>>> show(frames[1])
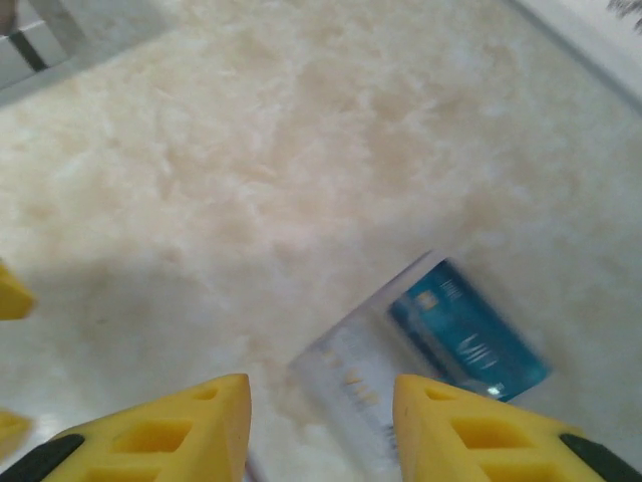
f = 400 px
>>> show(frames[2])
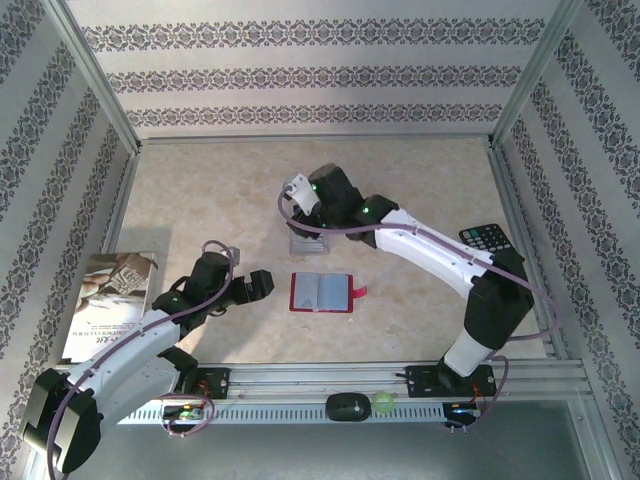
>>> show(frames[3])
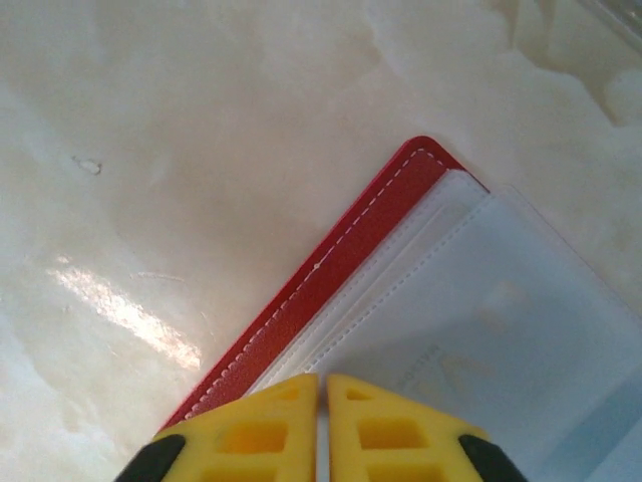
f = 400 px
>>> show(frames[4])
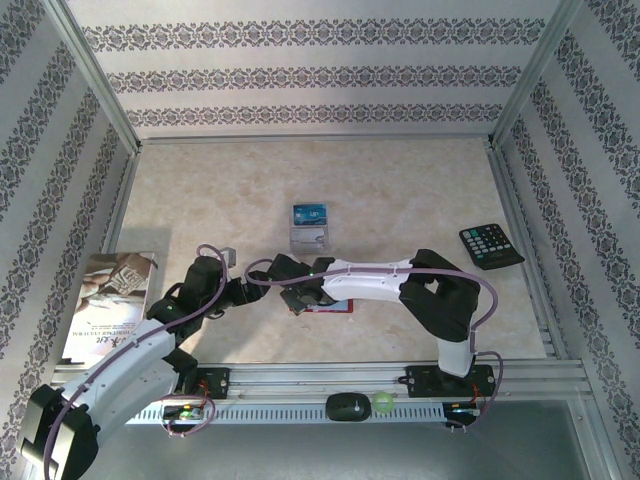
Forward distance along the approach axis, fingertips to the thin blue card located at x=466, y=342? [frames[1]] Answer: ~122 mm
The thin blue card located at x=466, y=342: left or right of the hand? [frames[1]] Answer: Right
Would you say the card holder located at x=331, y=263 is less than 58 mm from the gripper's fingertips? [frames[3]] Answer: Yes
